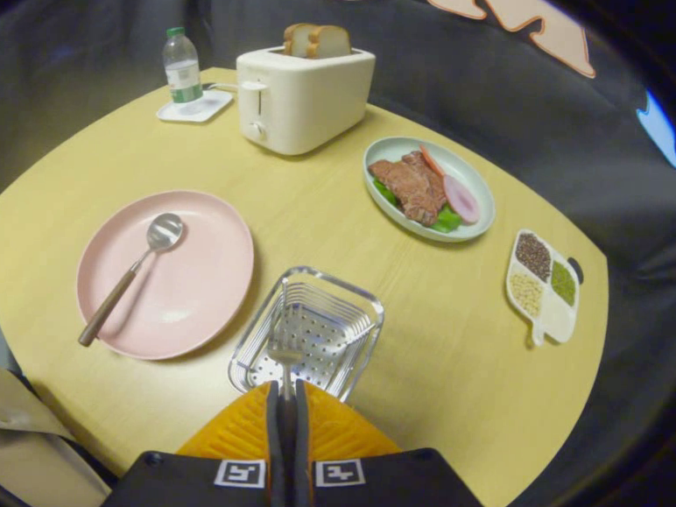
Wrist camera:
**Given the pink plate at column 166, row 271 and the white coaster at column 203, row 107, return the one farther from the camera. Tell me briefly.**
The white coaster sits farther back.

**what is distance of the cream toaster at column 304, row 99 to the camera
Measure in cm. Round it. Tell me briefly.**
Somewhere near 30 centimeters.

**If you measured straight from the yellow table at column 441, row 363 to the white coaster at column 203, row 107 with a ruler, what would you get? Measure in cm. Round it. Tell me briefly.**
~61 centimeters

**Determine whether the yellow table at column 441, row 363 or the spot at column 332, row 182 is closer to the camera. Tell me briefly.**
The closer one is the yellow table at column 441, row 363.

